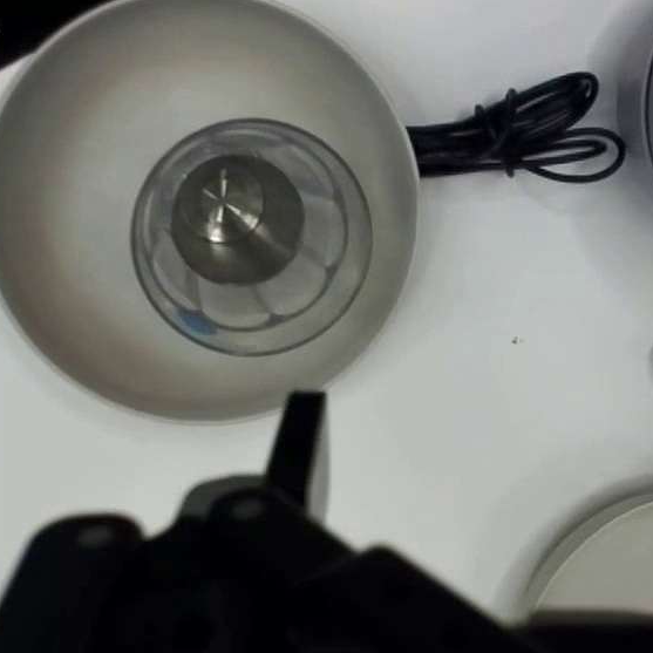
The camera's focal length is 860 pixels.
**is a 50 cm opening between the fingers too small for the grey plate at x=58, y=208?
A) No
B) Yes**
A

**Which lateral direction should the grey plate at x=58, y=208 be displaced in so that it is horizontally centred in the frame, the camera remaining stationary?
A) right
B) left**
A

